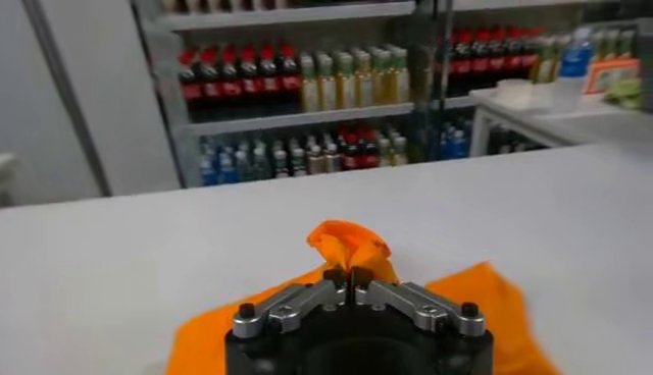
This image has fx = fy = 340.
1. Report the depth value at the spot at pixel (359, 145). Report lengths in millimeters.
Approximately 1369 mm.
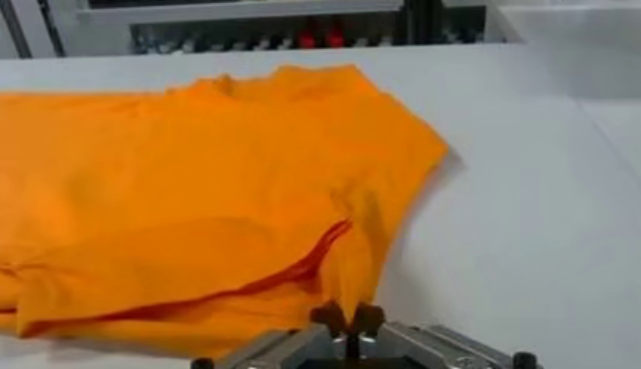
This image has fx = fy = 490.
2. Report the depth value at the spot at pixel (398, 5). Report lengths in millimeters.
Approximately 1246 mm.
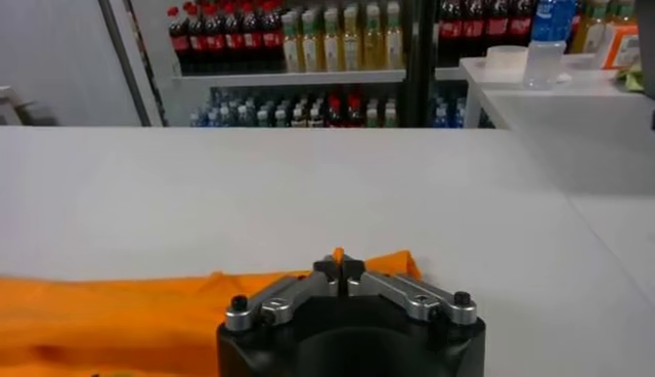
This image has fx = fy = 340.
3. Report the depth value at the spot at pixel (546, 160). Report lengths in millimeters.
Approximately 427 mm.
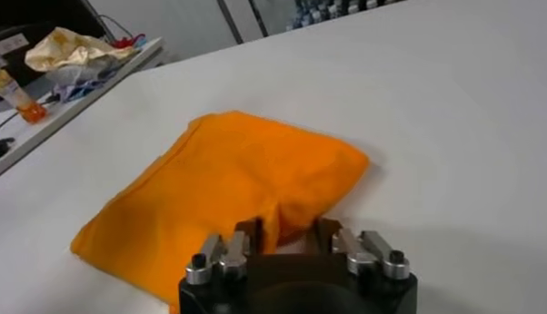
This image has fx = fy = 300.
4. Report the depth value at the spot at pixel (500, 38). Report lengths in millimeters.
Approximately 313 mm.
